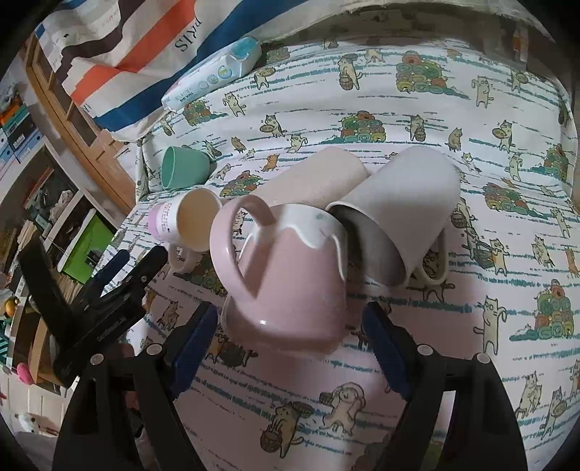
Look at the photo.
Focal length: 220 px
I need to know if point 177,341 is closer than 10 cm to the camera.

Yep.

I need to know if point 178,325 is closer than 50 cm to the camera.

Yep.

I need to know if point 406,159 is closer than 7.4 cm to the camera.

Nope.

